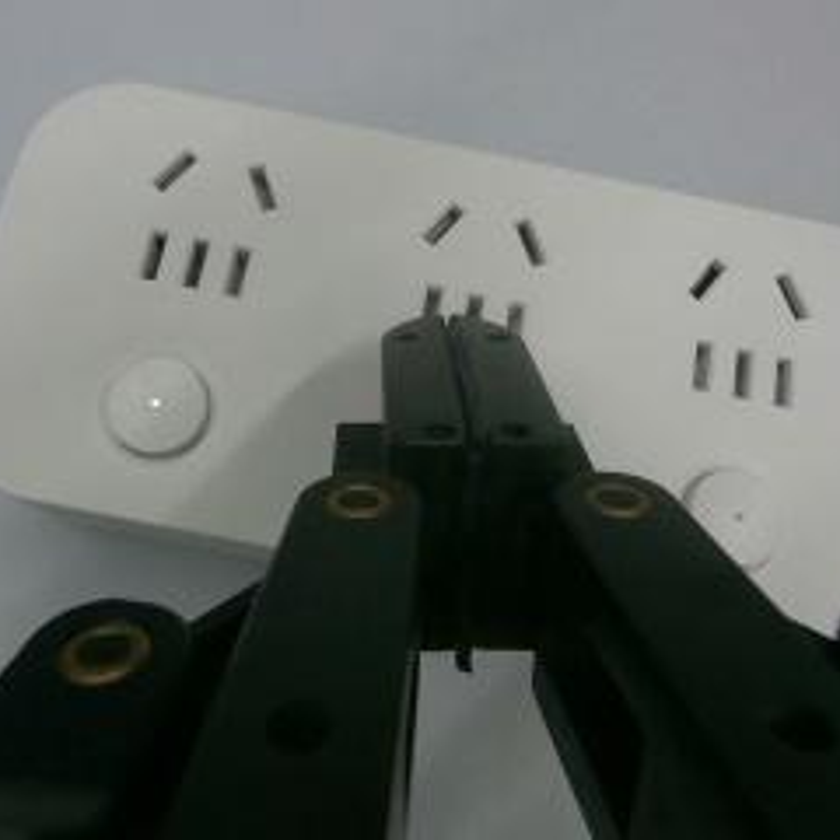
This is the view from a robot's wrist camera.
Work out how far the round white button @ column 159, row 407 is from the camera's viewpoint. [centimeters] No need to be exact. 11 cm
